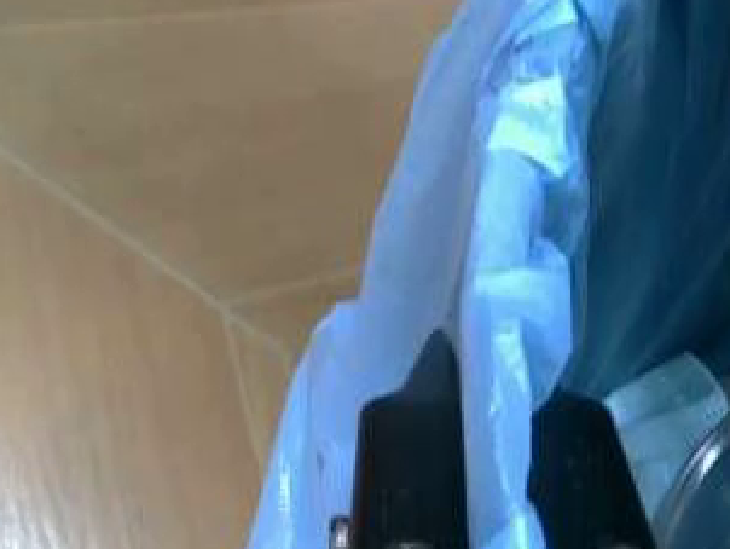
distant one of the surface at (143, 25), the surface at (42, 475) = the surface at (143, 25)
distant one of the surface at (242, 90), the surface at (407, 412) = the surface at (242, 90)
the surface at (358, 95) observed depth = 47.2 cm
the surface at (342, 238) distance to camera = 43.0 cm
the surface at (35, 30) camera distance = 42.5 cm
